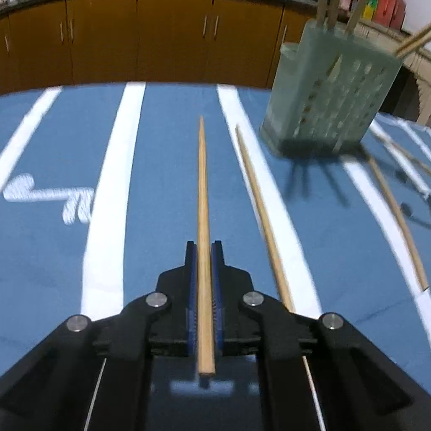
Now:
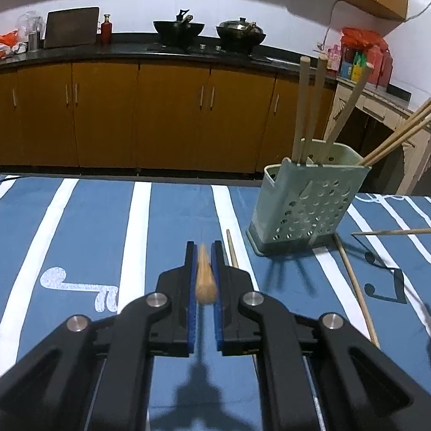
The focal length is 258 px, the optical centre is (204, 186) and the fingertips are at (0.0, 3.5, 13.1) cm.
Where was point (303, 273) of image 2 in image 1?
[330, 181]
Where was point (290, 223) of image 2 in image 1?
[314, 114]
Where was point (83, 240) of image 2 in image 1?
[59, 144]
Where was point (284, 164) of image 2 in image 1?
[307, 31]
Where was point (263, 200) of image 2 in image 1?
[281, 83]
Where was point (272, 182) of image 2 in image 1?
[292, 57]
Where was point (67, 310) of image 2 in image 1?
[29, 225]
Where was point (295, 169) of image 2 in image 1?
[322, 35]
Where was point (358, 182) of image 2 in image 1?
[389, 79]
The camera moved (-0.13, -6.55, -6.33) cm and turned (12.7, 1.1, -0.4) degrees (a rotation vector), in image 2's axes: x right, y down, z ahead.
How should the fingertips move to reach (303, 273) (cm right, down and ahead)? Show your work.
Match in image 1: (330, 181)
Lens distortion: too large to triangulate
Depth: about 31.6 cm
Right of the camera: about 13.3 cm
Down from the camera: about 11.7 cm
From the fingertips = (right, down, depth) - fingertips = (13.3, 11.7, 31.6) - (0.0, 3.5, 13.1) = (13.3, 8.2, 18.5) cm
Is that point where the fingertips would close? no
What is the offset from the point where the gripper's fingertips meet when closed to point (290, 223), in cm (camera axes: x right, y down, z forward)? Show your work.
Match in image 1: (314, 114)
Lens distortion: too large to triangulate
Depth: about 31.2 cm
Right of the camera: about 10.9 cm
Down from the camera: about 4.6 cm
From the fingertips = (right, down, depth) - fingertips = (10.9, 4.6, 31.2) - (0.0, 3.5, 13.1) = (10.9, 1.1, 18.1) cm
Is that point where the fingertips would close? no
